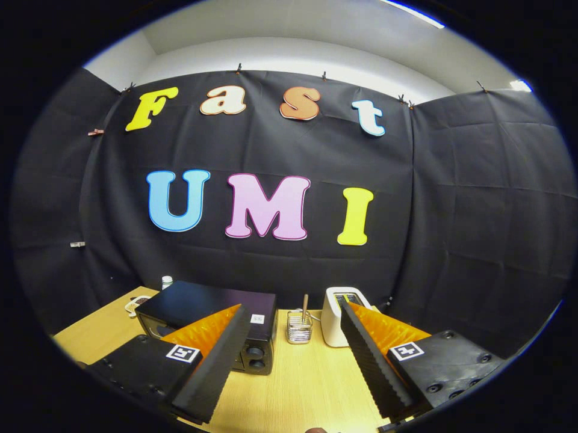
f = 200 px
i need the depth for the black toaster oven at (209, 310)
405 mm.
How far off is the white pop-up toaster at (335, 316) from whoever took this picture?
474 mm.
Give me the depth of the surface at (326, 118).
902 mm.
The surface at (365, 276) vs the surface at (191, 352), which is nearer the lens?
The surface at (191, 352).
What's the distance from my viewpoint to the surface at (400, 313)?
886 mm.
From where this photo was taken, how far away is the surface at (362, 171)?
931 mm.
